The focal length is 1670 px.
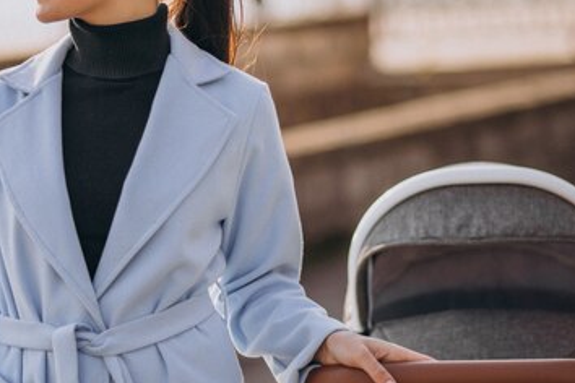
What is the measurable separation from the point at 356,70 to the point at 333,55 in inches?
10.4

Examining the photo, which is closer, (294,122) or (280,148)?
(280,148)

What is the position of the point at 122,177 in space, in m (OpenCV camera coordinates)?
(-0.28, -0.02, 2.82)

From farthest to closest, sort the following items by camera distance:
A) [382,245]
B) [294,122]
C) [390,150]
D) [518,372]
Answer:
[294,122] → [390,150] → [382,245] → [518,372]

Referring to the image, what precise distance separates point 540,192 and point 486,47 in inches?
565

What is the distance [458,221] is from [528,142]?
7.41m

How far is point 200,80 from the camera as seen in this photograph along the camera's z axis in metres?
2.90

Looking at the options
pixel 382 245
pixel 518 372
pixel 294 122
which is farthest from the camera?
pixel 294 122

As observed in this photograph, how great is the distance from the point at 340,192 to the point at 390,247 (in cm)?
557

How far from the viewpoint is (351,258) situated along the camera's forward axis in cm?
392

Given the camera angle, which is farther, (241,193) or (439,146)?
(439,146)

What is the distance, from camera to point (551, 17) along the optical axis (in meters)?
19.8

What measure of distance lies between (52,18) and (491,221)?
136 centimetres

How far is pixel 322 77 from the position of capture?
16.0m

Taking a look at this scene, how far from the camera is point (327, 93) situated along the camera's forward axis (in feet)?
52.4

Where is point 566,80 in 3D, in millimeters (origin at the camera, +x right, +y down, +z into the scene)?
(2140, -855, 12873)

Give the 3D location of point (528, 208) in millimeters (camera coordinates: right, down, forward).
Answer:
(548, 39, 3810)

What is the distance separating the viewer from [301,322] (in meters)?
2.80

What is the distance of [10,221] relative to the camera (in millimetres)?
2773

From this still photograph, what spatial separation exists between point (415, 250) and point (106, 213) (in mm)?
1348

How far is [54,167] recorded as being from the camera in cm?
277

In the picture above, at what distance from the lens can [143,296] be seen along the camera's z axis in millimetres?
2771

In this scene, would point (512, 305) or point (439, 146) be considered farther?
point (439, 146)
